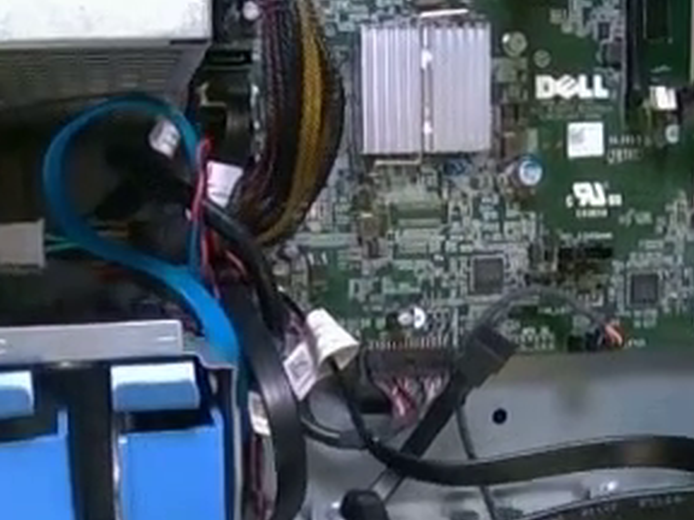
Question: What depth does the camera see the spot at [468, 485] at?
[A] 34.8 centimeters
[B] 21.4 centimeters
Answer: A

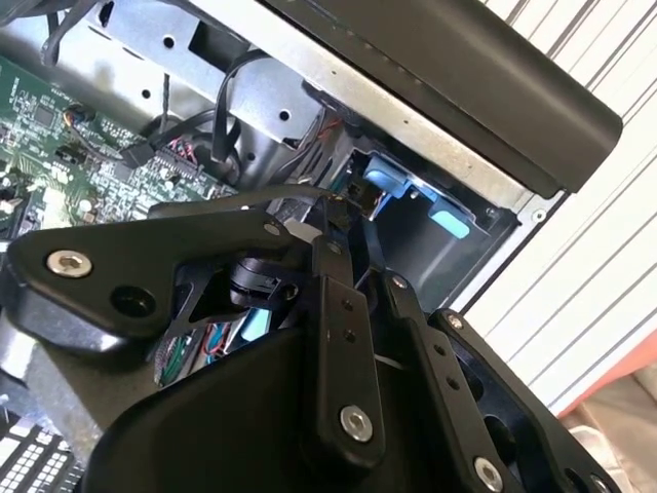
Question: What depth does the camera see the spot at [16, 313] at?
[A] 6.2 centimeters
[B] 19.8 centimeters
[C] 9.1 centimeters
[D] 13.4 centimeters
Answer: A

